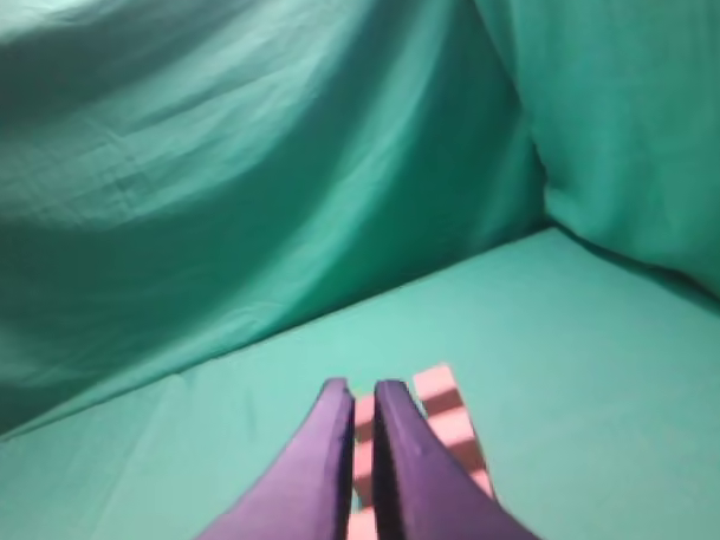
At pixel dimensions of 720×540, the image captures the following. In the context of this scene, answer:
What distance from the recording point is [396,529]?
0.08m

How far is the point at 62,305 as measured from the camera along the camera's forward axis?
0.76 meters

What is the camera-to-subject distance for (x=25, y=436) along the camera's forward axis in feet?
2.67

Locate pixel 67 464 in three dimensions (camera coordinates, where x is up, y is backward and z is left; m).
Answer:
(-0.223, -0.682, 0.334)

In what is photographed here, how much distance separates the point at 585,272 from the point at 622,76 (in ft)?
0.73

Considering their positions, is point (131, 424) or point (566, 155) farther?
point (131, 424)

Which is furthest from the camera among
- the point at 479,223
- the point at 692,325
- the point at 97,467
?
the point at 479,223

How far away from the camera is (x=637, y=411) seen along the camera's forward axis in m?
0.41

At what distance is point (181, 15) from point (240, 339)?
1.317 feet

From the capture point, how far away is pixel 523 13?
0.55 m

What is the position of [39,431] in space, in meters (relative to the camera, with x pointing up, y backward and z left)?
(-0.220, -0.808, 0.435)

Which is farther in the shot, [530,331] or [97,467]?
[97,467]

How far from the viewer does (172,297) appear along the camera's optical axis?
30.15 inches

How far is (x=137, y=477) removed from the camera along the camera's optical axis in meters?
0.59

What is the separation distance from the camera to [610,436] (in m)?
0.40

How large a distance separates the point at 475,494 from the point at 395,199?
0.64 metres

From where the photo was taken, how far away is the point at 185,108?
657 mm

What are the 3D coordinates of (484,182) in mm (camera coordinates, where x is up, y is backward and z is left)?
(111, -734, -158)

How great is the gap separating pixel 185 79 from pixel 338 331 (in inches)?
13.58

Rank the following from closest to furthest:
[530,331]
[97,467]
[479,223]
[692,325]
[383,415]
[383,415] → [692,325] → [530,331] → [97,467] → [479,223]

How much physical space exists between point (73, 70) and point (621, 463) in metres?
0.64

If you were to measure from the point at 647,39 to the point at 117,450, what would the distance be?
65.4 cm
